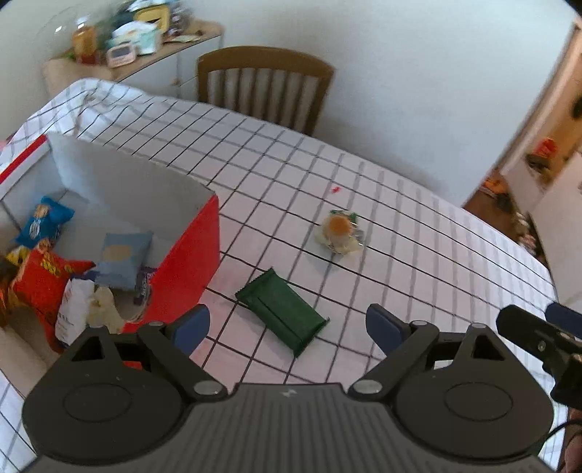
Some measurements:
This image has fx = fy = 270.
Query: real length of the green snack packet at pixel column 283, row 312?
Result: about 8.5 centimeters
